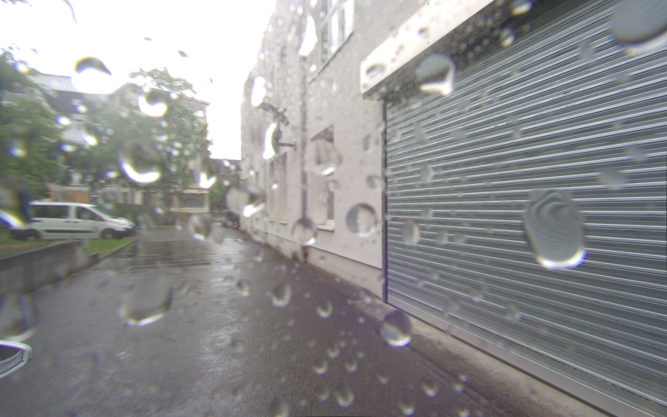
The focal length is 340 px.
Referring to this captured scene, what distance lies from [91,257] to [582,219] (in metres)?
11.5

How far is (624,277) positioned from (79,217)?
19.5m

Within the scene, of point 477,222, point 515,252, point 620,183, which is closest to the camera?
point 620,183

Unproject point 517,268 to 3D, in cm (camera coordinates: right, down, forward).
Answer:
(174, 49, 323)

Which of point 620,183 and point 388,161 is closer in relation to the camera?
point 620,183

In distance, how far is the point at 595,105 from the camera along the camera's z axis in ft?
8.44

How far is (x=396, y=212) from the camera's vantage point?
17.1 ft

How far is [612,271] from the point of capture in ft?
8.11

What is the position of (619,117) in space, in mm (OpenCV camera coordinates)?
(2031, -667, 2423)

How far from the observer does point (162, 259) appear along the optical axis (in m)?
11.1

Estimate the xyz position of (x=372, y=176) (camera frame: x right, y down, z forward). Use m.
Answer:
(0.68, -0.65, 5.91)

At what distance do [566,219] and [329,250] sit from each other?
18.4 feet

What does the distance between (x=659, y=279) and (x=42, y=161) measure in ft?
46.5

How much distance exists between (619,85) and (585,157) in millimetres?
512

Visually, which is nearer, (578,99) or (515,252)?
(578,99)

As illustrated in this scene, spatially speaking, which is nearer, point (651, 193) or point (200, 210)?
point (651, 193)

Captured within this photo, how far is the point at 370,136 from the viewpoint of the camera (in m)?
5.98

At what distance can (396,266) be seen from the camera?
5.19m

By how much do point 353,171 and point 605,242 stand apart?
14.9 ft

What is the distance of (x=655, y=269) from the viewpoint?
226 cm

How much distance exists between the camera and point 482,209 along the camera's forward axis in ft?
11.9

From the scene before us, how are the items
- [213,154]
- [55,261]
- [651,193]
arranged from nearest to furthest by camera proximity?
[651,193], [55,261], [213,154]

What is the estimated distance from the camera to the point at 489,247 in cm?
358
